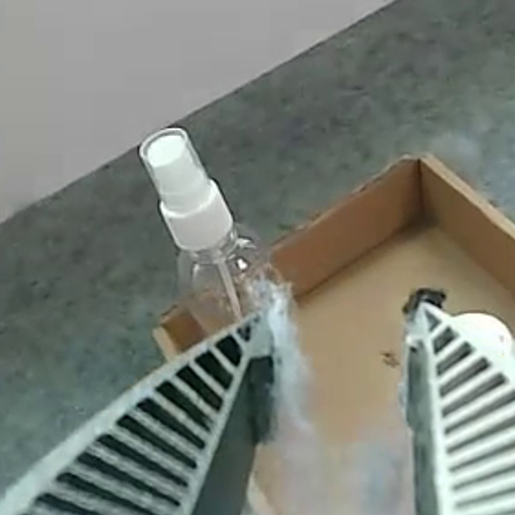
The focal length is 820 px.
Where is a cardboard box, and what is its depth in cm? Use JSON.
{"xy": [415, 226], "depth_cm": 41.7}
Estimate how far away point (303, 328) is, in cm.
39.6
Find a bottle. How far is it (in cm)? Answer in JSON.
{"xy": [222, 262], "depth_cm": 31.6}
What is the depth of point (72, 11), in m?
0.443
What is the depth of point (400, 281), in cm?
40.0
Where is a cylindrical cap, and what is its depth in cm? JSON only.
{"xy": [195, 211], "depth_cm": 29.0}
